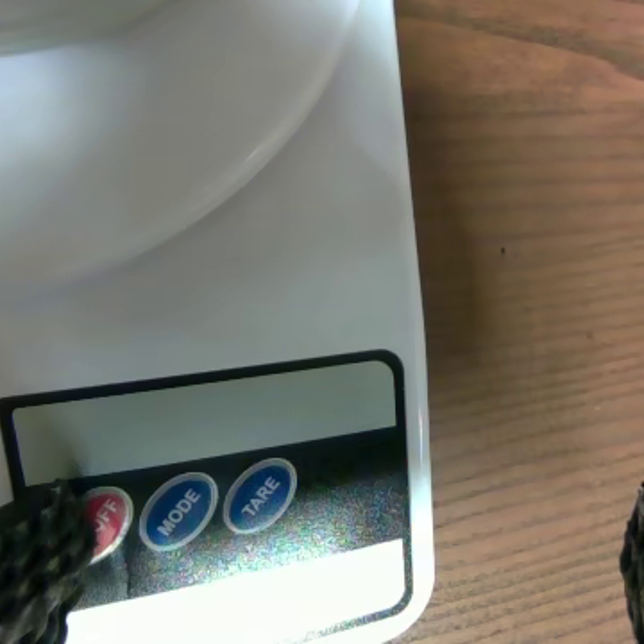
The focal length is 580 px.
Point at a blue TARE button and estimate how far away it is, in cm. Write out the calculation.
Location: (258, 496)
Edges: (229, 528), (292, 464)
Size in the image = sqrt((292 - 229)**2 + (528 - 464)**2) = 90 px
Real size ~ 1.6 cm
Depth = focal length * real size / size in the image = 580 * 1.6 / 90 = 10.3 cm
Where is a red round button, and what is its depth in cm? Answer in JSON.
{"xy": [108, 519], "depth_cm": 9.7}
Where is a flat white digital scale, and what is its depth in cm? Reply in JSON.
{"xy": [321, 306], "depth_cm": 10.5}
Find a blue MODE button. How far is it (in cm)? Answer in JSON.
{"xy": [181, 510], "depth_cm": 10.1}
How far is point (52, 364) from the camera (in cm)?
9.2
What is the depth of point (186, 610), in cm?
10.4
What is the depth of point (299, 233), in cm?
10.3
